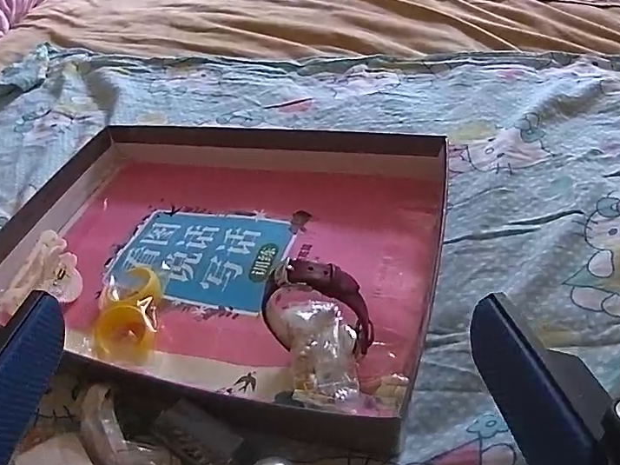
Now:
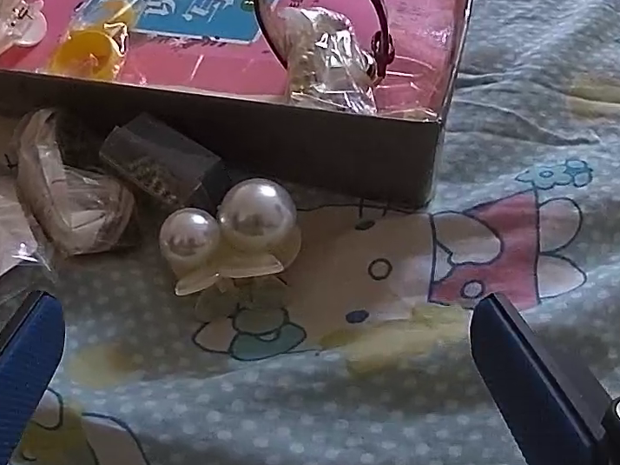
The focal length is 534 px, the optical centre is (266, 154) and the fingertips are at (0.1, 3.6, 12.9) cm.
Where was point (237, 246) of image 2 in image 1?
out of view
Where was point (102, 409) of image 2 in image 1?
out of view
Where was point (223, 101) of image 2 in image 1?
[244, 395]
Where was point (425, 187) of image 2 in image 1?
[396, 445]
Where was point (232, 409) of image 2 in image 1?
out of view
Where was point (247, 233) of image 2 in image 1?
out of view
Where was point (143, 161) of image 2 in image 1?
[186, 439]
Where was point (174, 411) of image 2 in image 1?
out of view
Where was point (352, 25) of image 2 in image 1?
[340, 310]
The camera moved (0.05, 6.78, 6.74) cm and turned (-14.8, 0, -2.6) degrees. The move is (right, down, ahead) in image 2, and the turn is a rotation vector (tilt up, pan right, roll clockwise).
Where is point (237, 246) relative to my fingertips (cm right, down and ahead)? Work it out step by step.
Same point in image 1: out of view, so can't triangulate
Estimated depth ≈ 15.7 cm
Right of the camera = (x − centre x) × depth / focal length = (237 − 266) × 15.7 / 534 = -0.9 cm
Down from the camera = (y − centre y) × depth / focal length = (246 − 154) × 15.7 / 534 = 2.7 cm
From the fingertips = (right, down, depth) − fingertips = (-0.9, 2.7, 15.7) − (0.1, 3.6, 12.9) = (-1.0, -0.9, 2.8) cm
Between the fingers? no
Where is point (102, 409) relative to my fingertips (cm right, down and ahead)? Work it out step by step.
Same point in image 1: out of view, so can't triangulate
Estimated depth ≈ 13.2 cm
Right of the camera ≈ -4.6 cm
Down from the camera ≈ 7.1 cm
From the fingertips = (right, down, depth) − fingertips = (-4.6, 7.1, 13.2) − (0.1, 3.6, 12.9) = (-4.7, 3.5, 0.3) cm
Between the fingers? no
